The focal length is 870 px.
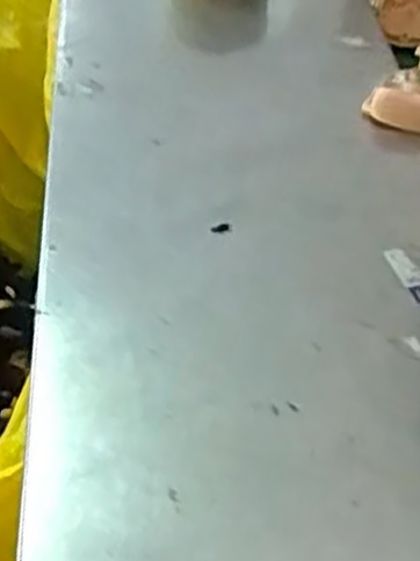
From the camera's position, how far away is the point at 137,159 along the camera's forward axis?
56.5 cm

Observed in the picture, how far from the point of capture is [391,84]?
1.940 feet

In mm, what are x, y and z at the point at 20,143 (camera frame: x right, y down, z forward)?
(-201, -142, 947)

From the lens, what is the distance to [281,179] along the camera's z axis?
547 mm

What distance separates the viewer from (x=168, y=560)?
1.135 feet

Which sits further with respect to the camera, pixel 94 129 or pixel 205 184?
pixel 94 129

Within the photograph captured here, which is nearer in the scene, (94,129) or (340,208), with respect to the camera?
(340,208)

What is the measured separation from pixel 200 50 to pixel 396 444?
43.2cm

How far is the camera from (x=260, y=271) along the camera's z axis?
0.487m

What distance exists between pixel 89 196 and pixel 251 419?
0.664 feet

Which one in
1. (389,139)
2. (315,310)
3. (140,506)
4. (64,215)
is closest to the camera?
(140,506)

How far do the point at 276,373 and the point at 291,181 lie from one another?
6.38 inches

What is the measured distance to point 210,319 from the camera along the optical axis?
45.7 cm

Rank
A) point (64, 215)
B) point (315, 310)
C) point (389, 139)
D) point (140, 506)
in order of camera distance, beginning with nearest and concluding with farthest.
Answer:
point (140, 506) < point (315, 310) < point (64, 215) < point (389, 139)

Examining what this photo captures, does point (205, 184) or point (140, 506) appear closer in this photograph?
point (140, 506)

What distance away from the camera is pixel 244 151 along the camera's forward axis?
563 mm

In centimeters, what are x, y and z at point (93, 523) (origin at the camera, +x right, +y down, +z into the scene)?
(-5.0, 10.3, 36.1)

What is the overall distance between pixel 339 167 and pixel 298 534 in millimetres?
272

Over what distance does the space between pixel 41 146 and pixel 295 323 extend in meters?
0.565

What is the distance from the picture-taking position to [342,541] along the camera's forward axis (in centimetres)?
35.2

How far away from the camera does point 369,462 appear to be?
384 millimetres

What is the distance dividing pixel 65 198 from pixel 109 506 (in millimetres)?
232

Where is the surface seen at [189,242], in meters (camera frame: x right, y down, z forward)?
(-0.012, -0.021, 0.506)
